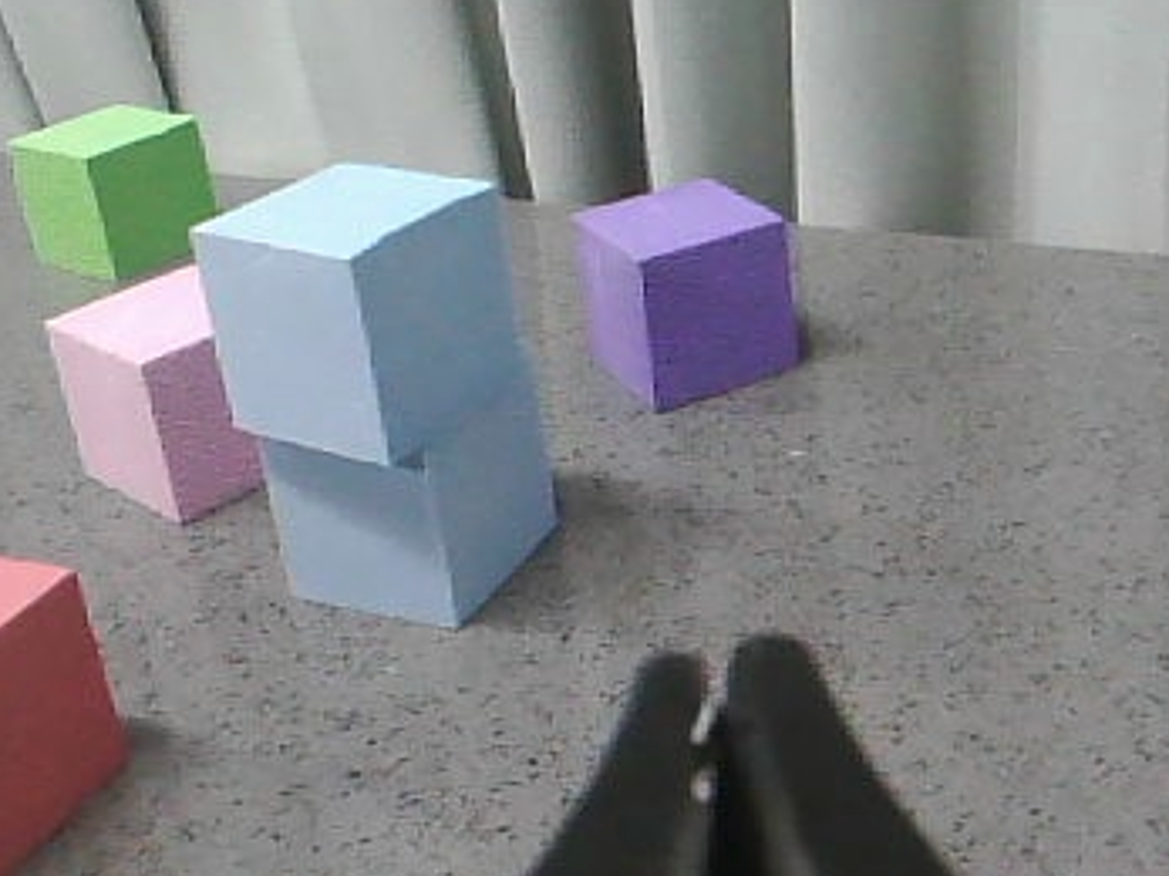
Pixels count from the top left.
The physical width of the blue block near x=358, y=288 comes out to 82 mm.
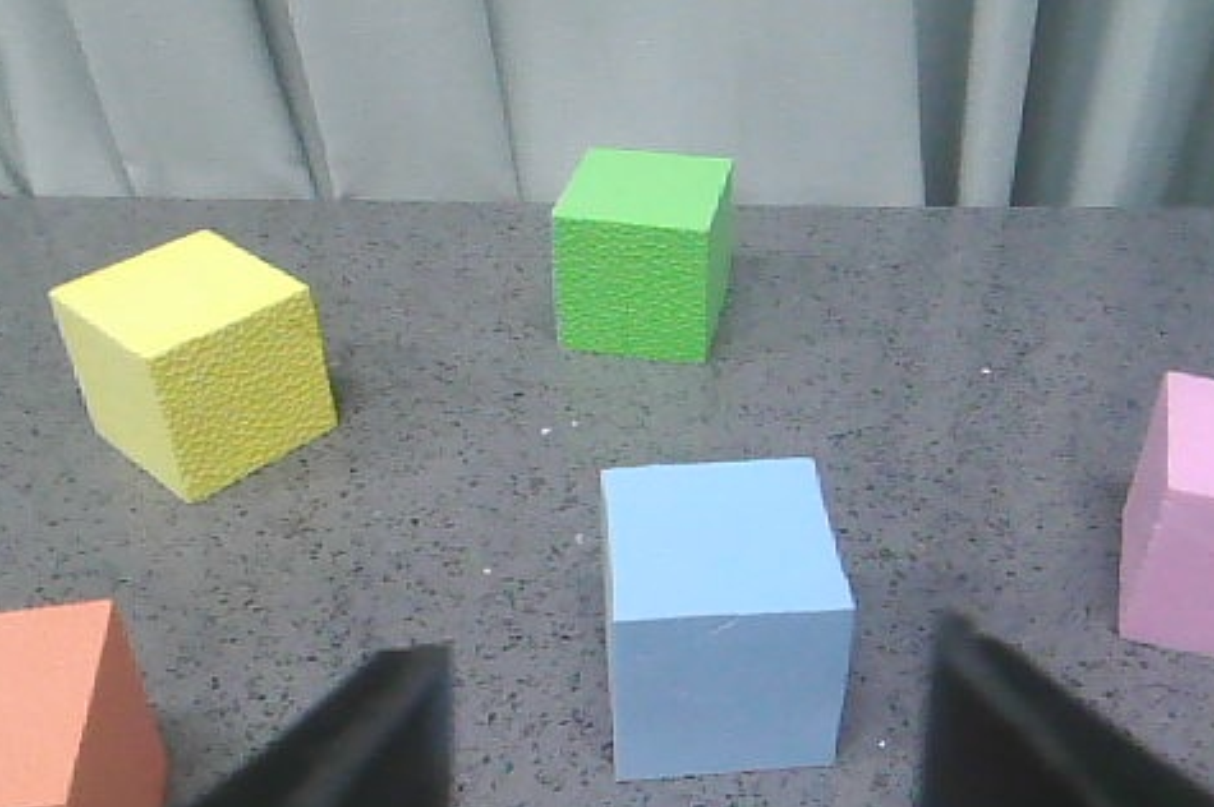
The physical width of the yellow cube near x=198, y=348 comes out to 89 mm.
